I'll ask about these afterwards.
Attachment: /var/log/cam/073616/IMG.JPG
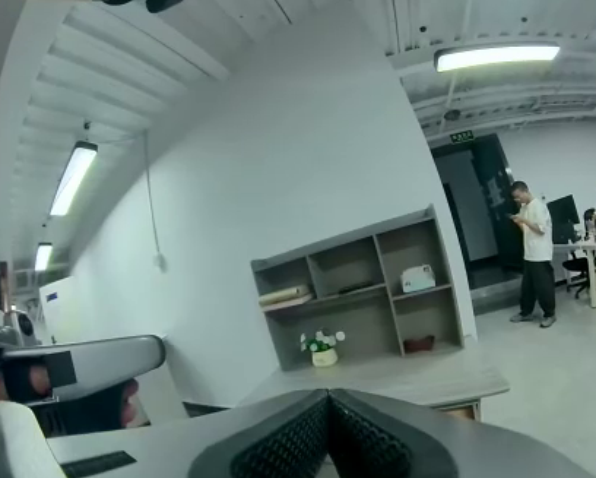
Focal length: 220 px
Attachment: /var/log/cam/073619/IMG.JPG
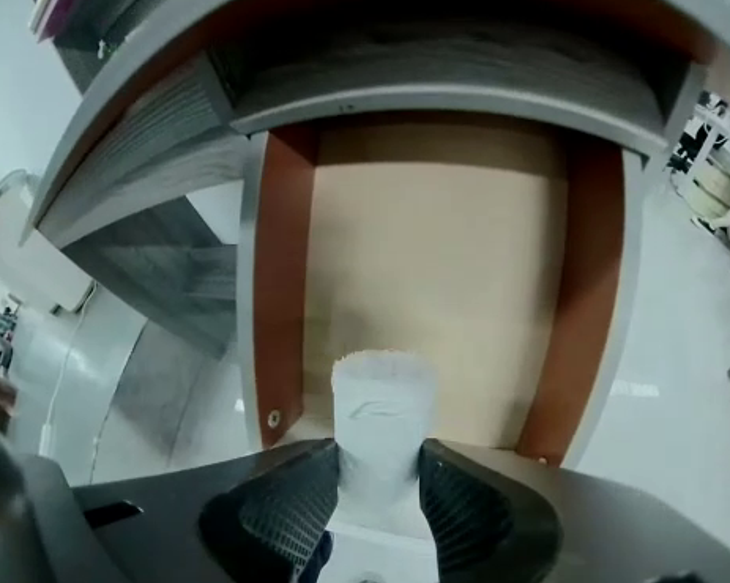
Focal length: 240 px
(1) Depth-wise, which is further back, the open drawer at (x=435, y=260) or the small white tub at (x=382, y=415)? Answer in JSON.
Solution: {"value": "open drawer"}
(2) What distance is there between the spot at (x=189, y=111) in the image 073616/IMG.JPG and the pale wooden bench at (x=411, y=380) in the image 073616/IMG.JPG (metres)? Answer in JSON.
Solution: {"value_m": 2.1}
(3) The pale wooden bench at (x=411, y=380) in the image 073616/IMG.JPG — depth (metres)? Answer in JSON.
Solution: {"value_m": 0.6}
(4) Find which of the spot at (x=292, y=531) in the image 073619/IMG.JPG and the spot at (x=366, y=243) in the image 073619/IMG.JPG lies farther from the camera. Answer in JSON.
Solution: {"value": "spot at (x=366, y=243) in the image 073619/IMG.JPG"}
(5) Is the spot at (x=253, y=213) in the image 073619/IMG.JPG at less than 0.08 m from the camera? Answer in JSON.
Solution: {"value": false}
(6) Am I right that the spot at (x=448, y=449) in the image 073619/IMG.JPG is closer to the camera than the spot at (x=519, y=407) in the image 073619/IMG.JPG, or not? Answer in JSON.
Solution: {"value": true}
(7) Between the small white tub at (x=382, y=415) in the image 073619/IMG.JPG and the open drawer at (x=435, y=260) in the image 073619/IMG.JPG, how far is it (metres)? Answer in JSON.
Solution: {"value_m": 0.1}
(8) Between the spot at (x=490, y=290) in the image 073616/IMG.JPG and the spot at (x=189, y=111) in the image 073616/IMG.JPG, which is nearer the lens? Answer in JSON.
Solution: {"value": "spot at (x=189, y=111) in the image 073616/IMG.JPG"}
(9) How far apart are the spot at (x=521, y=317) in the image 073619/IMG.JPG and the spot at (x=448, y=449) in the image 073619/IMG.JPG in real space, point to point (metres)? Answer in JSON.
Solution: {"value_m": 0.1}
